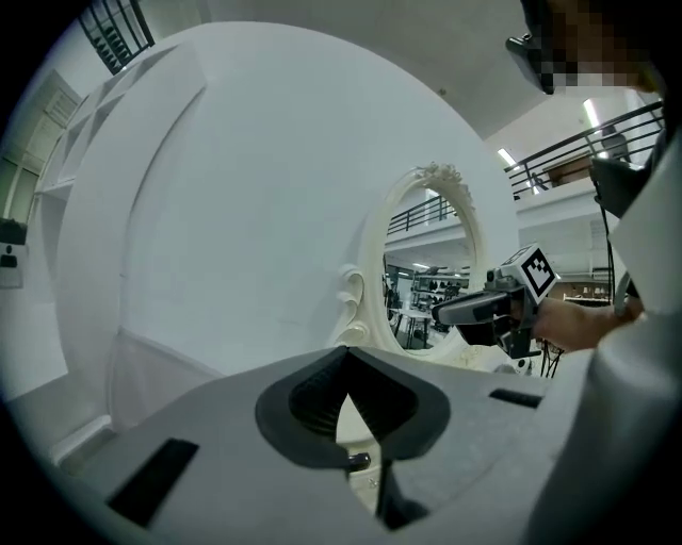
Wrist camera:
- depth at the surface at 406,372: 0.06 m.
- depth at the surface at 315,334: 0.42 m.
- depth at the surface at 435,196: 0.50 m.
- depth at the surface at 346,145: 0.45 m.
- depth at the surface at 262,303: 0.39 m.
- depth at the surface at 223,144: 0.36 m.
